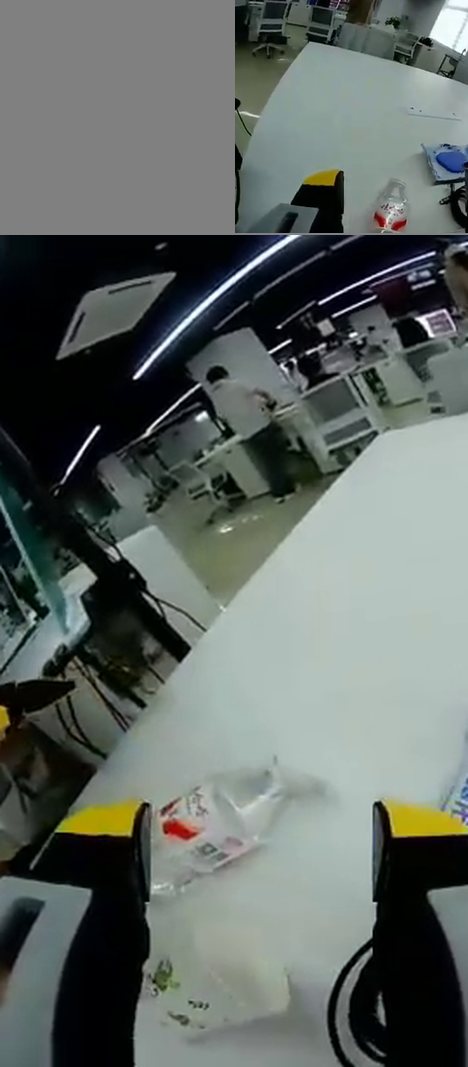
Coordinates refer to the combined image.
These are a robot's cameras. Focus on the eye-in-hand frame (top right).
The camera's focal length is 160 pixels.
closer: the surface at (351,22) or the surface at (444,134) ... The surface at (444,134).
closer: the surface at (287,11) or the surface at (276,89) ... The surface at (276,89).
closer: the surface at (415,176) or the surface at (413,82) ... The surface at (415,176).
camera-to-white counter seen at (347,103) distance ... 49.4 cm.
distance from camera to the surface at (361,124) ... 43.0 cm.
